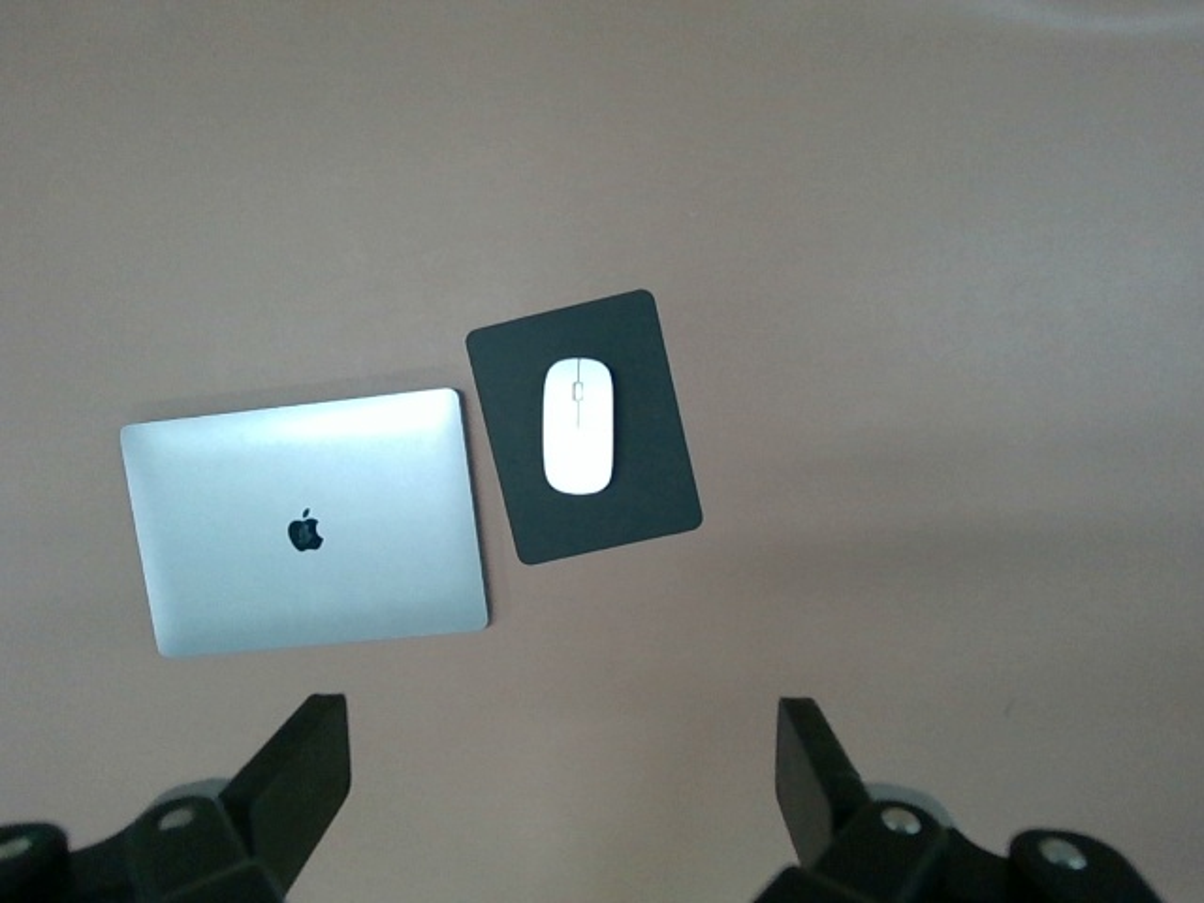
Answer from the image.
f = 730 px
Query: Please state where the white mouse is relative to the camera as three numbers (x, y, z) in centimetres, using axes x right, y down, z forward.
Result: -2.4, -5.7, 60.4
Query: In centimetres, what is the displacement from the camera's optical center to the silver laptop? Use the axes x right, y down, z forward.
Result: -26.3, 5.8, 63.6
